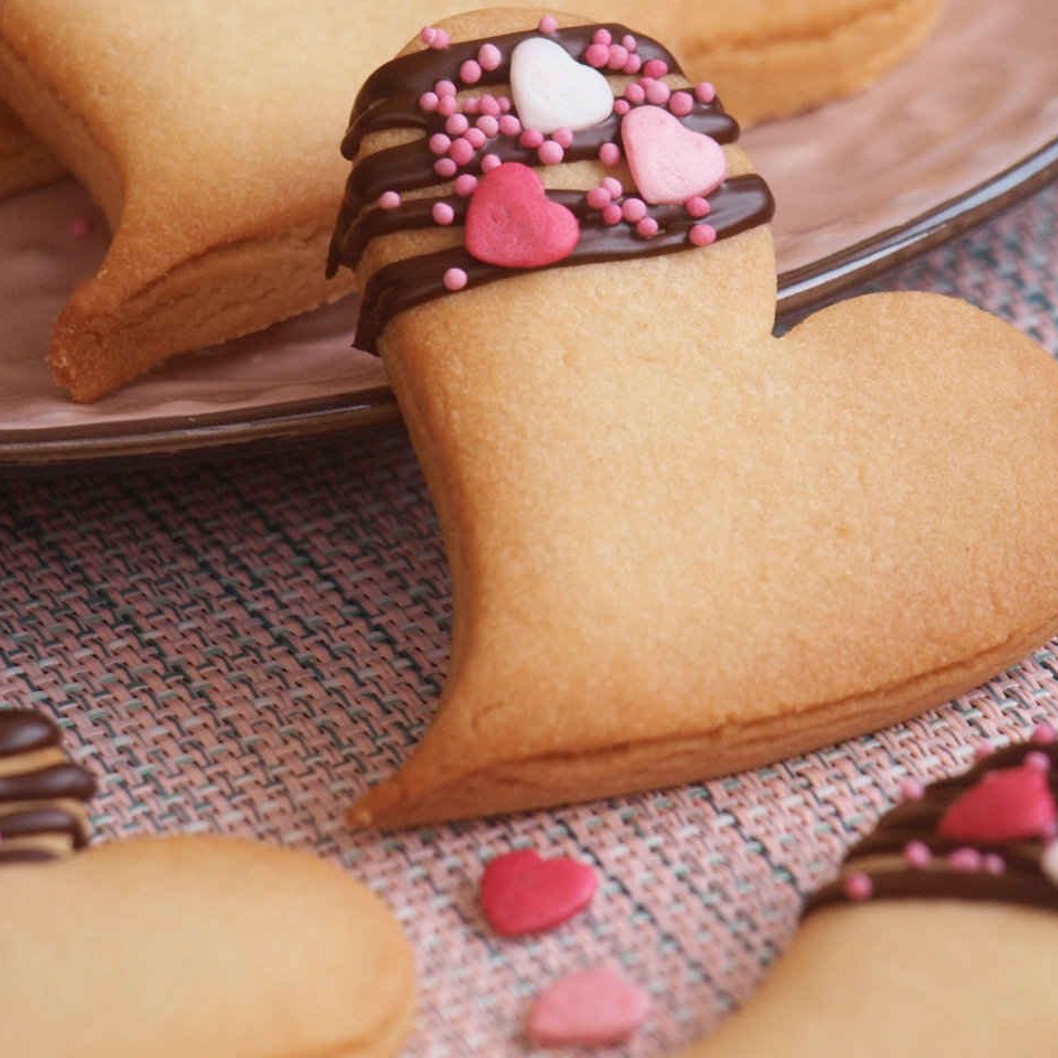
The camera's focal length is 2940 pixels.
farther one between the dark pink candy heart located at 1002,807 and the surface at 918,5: The surface at 918,5.
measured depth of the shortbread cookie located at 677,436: 22.6 cm.
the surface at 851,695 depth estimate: 22.2 cm.
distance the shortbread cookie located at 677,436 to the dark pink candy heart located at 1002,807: 3.8 cm.
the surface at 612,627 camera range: 21.8 cm.
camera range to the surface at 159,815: 22.7 cm.
